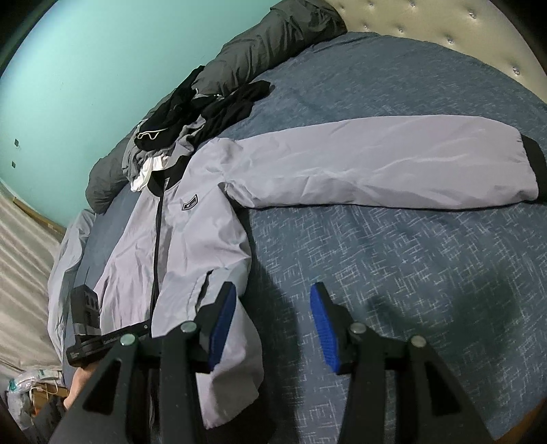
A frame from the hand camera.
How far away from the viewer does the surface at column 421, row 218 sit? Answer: 0.164 meters
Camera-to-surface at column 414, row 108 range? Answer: 0.226 meters
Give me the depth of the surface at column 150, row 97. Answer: 0.877 meters
